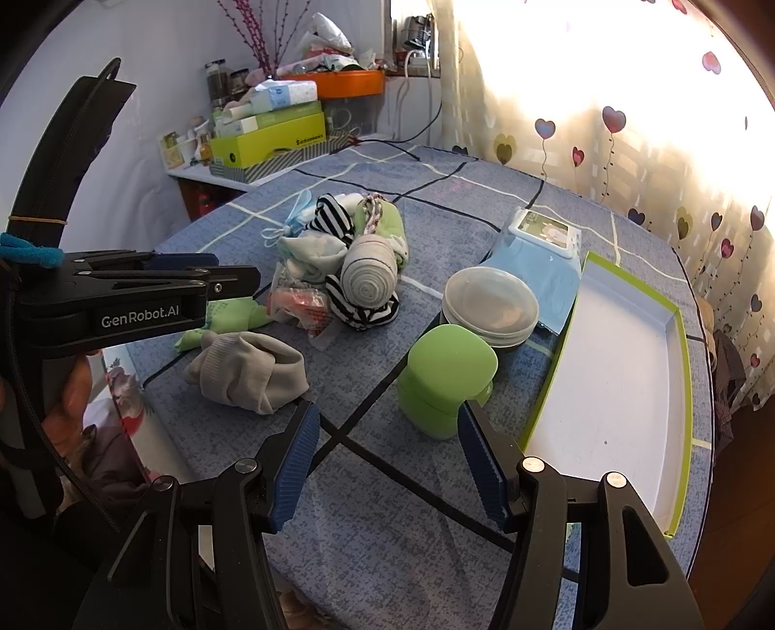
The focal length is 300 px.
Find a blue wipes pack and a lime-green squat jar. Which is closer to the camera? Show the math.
Blue wipes pack: at (538, 261), depth ≈ 21.9 cm
Lime-green squat jar: at (448, 378), depth ≈ 15.5 cm
Comparison: 15.5 < 21.9
Closer: lime-green squat jar
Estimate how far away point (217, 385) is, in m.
0.179
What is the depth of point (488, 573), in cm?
12.6
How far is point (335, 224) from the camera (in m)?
0.284
